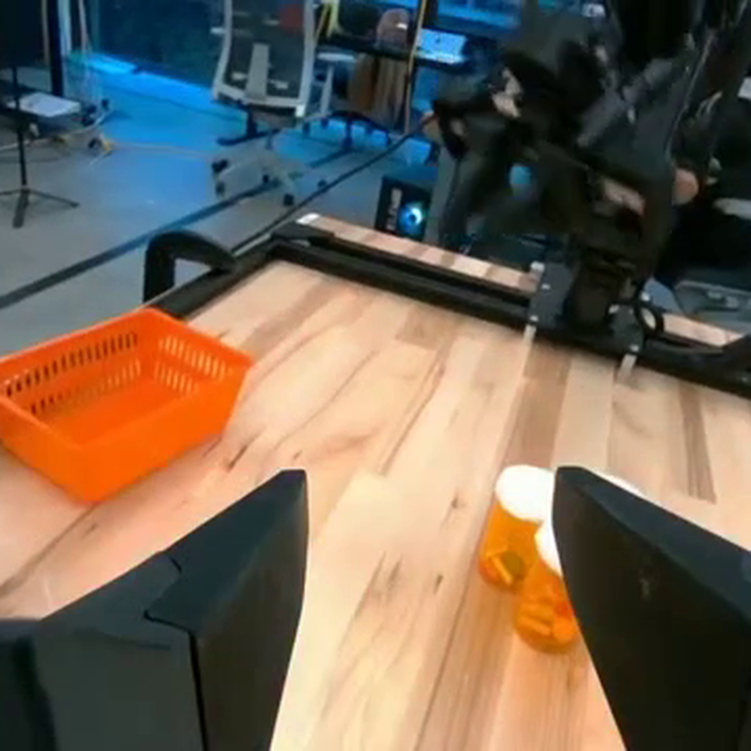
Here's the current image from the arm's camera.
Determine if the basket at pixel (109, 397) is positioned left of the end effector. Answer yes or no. Yes
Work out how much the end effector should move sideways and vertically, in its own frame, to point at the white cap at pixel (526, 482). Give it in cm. 7.7 centimetres to the right, then 13.4 centimetres down
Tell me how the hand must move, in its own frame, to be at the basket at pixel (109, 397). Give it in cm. 20.9 centimetres to the left, then 12.5 centimetres down, then 36.8 centimetres forward
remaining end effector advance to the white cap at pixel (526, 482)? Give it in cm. 25.5 centimetres
